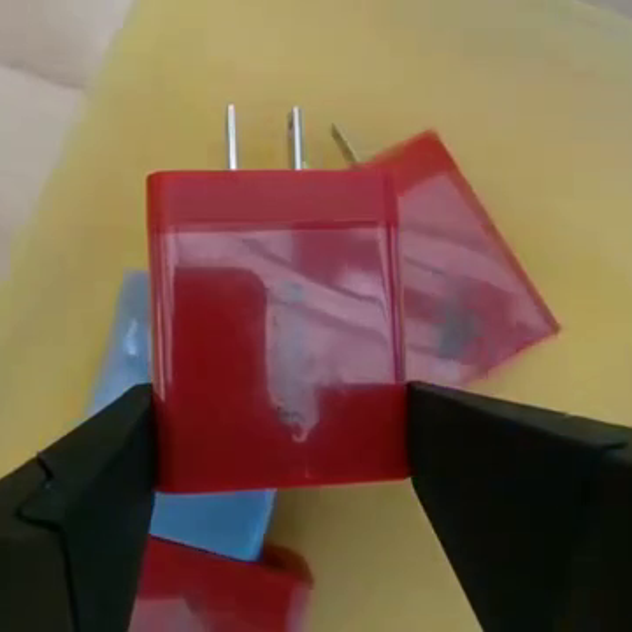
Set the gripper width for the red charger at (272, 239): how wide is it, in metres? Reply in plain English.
Measured across, the red charger at (272, 239) comes to 0.042 m.
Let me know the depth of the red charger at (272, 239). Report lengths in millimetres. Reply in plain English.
From the lens, the red charger at (272, 239) is about 98 mm away.
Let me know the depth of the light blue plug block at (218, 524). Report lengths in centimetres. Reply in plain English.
Relative to the camera, the light blue plug block at (218, 524) sits at a depth of 11.8 cm.
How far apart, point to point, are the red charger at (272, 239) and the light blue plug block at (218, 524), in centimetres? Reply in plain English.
The light blue plug block at (218, 524) lies at a distance from the red charger at (272, 239) of about 6.0 cm.
